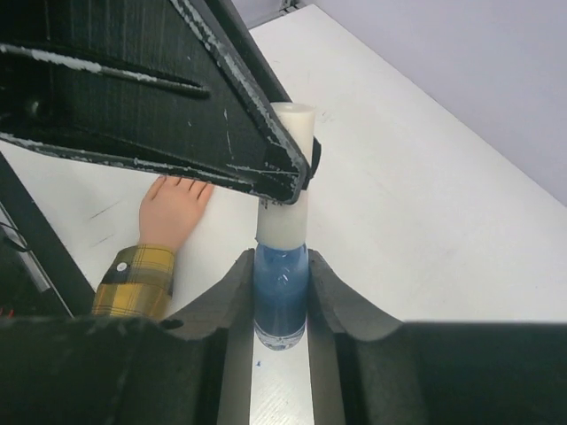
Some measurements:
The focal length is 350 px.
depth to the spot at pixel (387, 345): 1.7 inches
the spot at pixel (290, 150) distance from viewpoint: 3.8 inches
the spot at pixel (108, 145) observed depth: 3.7 inches
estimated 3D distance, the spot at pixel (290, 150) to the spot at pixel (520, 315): 22.7 inches
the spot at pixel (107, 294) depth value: 15.7 inches
